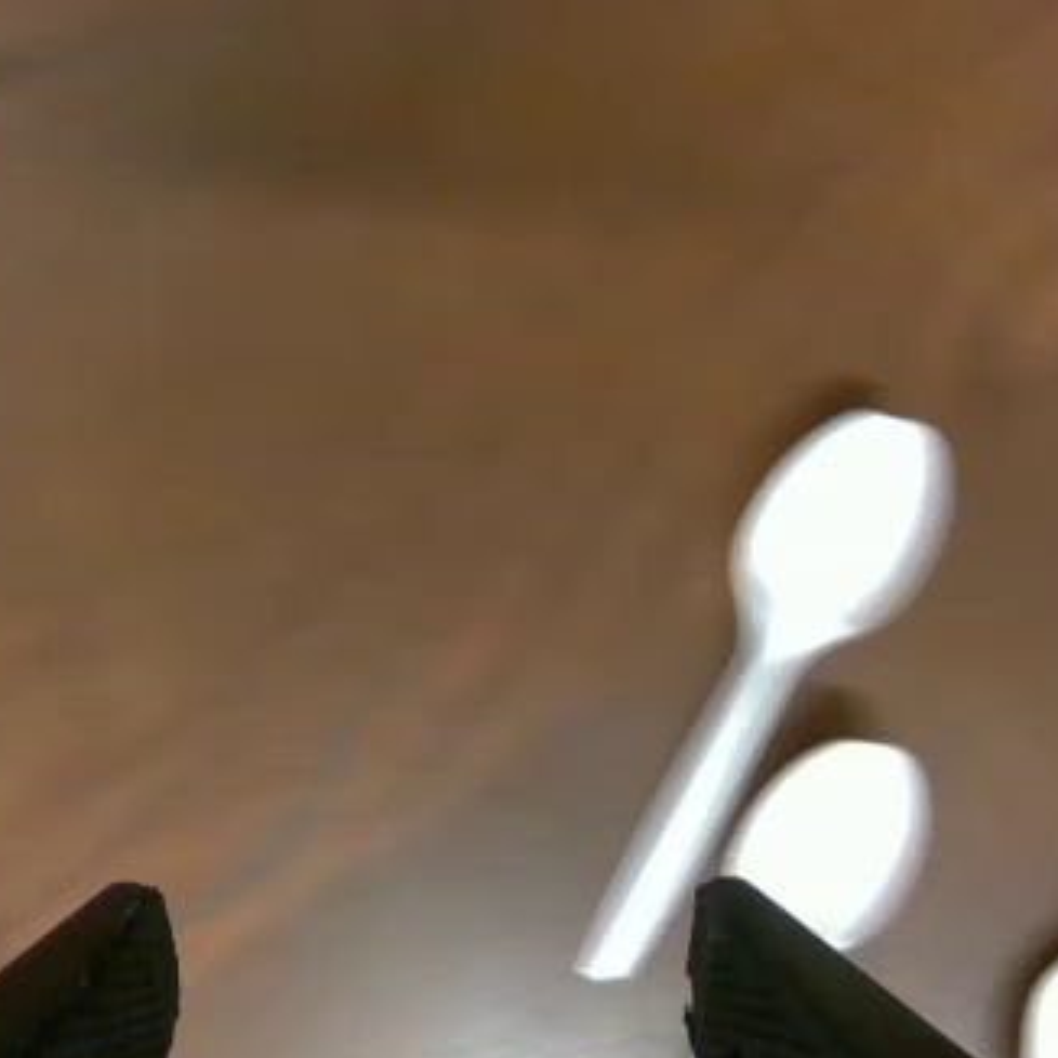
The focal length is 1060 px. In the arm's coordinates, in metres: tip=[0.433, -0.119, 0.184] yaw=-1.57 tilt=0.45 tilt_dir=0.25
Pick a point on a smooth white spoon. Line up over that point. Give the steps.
Smooth white spoon: pixel (829, 845)
Where the gripper would land: (501, 712)
Gap right in the image ≈ 0.088 m
Gap up in the image ≈ -0.034 m
Image right, in the arm's axes = (cos(yaw), sin(yaw)) = (cos(-1.57), sin(-1.57)) = (0.001, -1.000)
Image up, in the arm's axes = (-sin(yaw), cos(yaw)) = (1.000, 0.001)
Move = gap right × image right + gap up × image up = 0.088 × (0.001, -1.000) + (-0.034) × (1.000, 0.001) = (-0.034, -0.088) m
New position = tip + move = (0.433, -0.119) + (-0.034, -0.088) = (0.399, -0.207) m
Distance to move = √((-0.034)² + (-0.088)²) = 0.094 m
Lined up before the move (within 0.02 m)? 0.094 ≥ 0.02, so no
